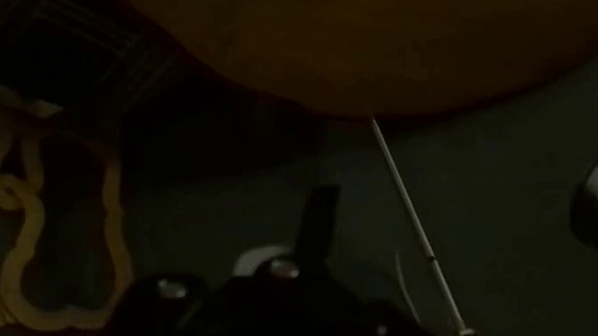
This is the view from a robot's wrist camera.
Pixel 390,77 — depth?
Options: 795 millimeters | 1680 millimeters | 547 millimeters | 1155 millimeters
1155 millimeters

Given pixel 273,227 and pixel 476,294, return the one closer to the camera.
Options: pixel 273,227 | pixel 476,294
pixel 476,294

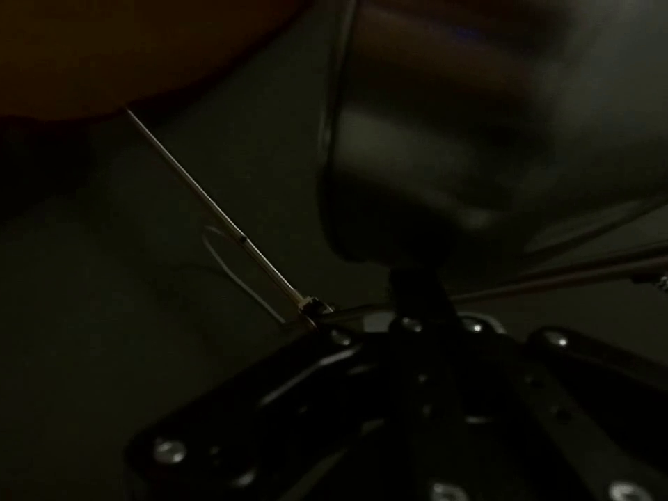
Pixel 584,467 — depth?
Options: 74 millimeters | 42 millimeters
74 millimeters

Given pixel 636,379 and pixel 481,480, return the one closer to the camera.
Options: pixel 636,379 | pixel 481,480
pixel 481,480

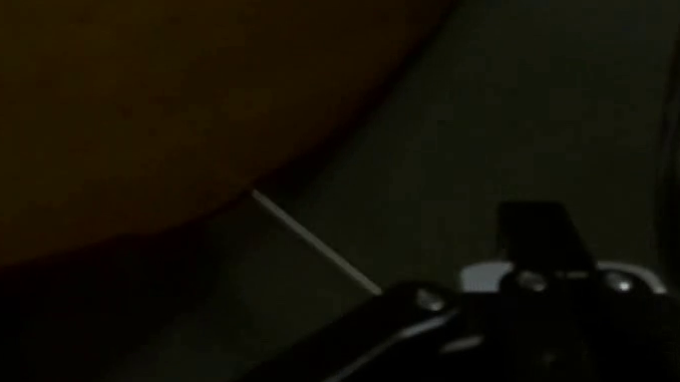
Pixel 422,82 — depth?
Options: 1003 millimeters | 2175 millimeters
1003 millimeters

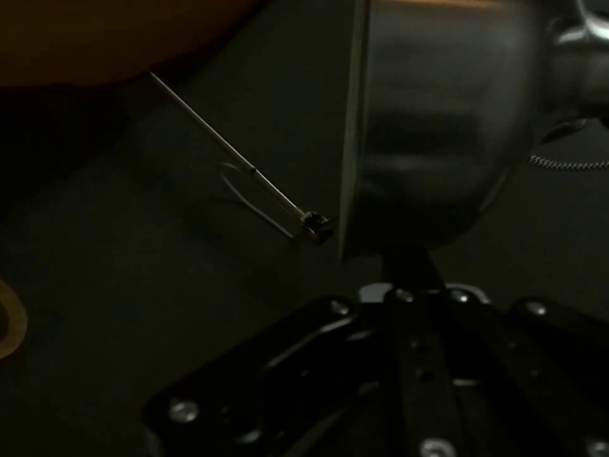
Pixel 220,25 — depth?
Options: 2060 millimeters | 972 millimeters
972 millimeters

